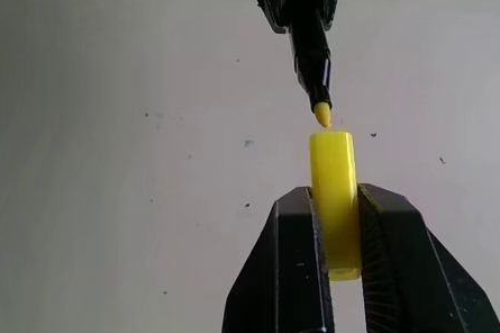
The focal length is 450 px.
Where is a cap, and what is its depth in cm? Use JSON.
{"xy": [335, 196], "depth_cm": 9.5}
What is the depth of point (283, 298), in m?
0.063
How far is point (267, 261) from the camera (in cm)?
7.0
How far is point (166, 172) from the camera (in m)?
0.220
